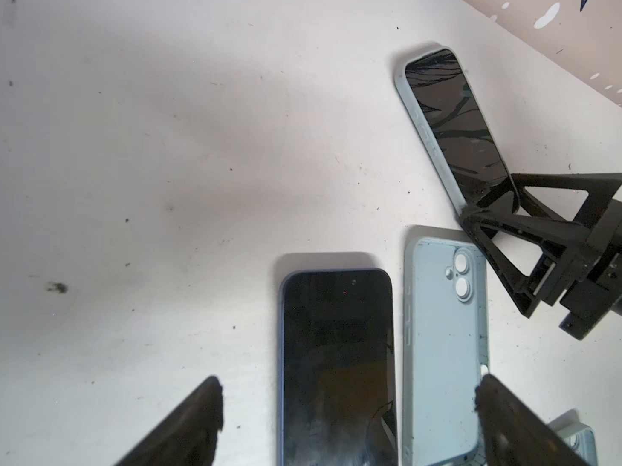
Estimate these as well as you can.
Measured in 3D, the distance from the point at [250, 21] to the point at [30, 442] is 209 mm.
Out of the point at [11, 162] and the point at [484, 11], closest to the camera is the point at [11, 162].
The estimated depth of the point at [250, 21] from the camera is 175 mm.
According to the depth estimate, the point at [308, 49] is 187 mm from the camera.
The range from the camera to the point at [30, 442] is 124 mm.
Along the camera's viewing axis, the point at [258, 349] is 157 mm out.
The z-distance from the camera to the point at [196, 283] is 150 mm.
